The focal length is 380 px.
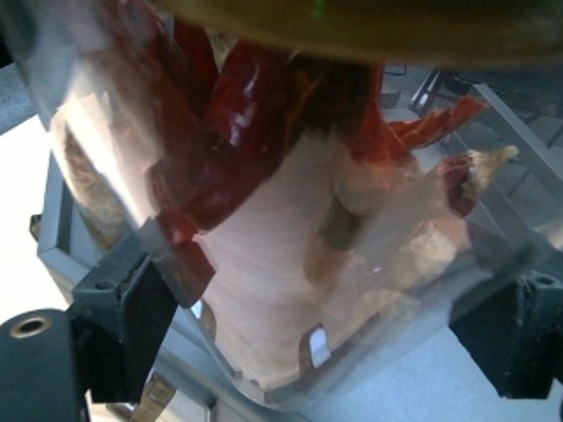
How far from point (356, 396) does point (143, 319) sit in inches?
5.80

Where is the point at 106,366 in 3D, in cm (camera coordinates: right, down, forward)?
(-3.3, 2.9, 7.1)

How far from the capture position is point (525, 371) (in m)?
0.075

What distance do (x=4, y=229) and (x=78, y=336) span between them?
371 mm

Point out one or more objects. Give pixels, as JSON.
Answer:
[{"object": "jar", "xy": [292, 218]}]

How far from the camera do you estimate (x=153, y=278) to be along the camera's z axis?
3.19 inches

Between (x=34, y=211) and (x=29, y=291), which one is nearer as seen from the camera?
(x=29, y=291)

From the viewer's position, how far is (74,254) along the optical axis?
0.702 feet

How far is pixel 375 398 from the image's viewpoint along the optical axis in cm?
18.9

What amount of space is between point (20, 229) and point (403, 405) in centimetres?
36.6

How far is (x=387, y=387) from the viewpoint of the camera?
19.3 centimetres

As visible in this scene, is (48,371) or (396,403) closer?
(48,371)

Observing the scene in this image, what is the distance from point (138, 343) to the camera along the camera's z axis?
0.074 meters

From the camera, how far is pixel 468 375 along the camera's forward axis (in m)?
0.202

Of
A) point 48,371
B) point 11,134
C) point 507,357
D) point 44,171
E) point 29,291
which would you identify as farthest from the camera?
point 11,134

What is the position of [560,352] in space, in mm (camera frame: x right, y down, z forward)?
(51, 26, 71)

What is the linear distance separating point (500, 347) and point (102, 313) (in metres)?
0.077

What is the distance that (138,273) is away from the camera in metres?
0.075
